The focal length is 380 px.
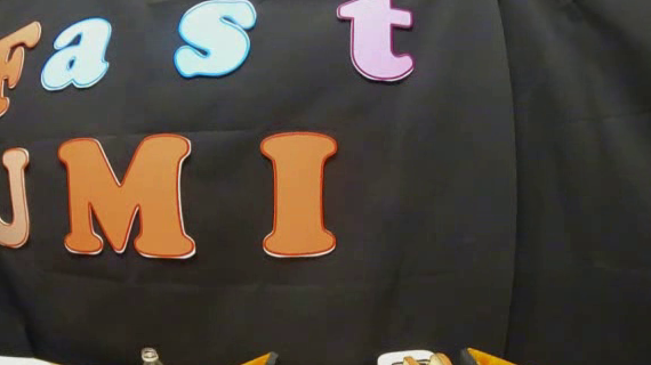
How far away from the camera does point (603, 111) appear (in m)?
0.616

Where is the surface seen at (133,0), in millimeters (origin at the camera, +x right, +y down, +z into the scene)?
(-516, -534, 749)

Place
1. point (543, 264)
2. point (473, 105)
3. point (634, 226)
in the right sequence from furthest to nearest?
point (473, 105)
point (543, 264)
point (634, 226)

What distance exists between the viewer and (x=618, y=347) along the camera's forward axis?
489 millimetres

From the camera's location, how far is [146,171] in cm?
75.7

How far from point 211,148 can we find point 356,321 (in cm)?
55.5

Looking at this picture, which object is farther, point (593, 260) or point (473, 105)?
point (473, 105)

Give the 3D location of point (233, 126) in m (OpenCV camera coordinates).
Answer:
(-0.202, -0.140, 0.780)

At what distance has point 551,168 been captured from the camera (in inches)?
29.60

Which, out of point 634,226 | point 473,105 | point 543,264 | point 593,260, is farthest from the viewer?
point 473,105

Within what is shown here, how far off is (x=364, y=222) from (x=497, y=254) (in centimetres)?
35.6

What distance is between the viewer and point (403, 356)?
0.604m

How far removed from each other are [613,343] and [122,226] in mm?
1106

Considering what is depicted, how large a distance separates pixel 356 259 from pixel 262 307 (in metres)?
0.253

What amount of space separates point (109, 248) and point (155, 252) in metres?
0.130

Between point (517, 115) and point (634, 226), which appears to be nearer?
point (634, 226)

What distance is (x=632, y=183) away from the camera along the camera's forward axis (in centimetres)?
53.9

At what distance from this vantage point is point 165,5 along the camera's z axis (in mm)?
759

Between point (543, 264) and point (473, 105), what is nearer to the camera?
point (543, 264)

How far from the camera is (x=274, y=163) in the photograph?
792 mm

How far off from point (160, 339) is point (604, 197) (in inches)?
42.64

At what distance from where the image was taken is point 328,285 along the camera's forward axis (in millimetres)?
805

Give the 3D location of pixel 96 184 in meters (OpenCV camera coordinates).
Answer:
(-0.541, -0.001, 0.743)
